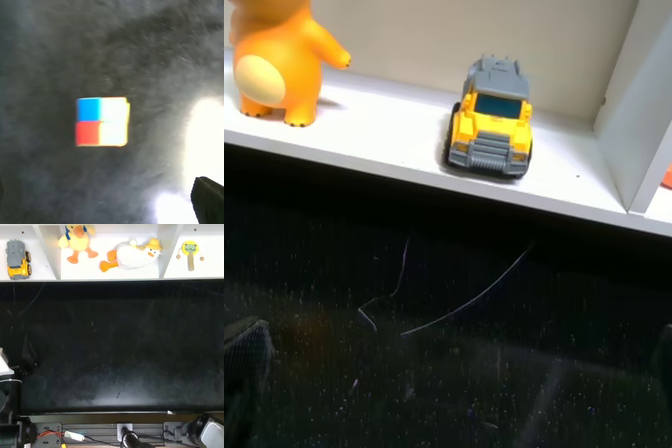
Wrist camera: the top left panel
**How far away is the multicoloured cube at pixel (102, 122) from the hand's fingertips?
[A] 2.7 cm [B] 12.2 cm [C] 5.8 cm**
B

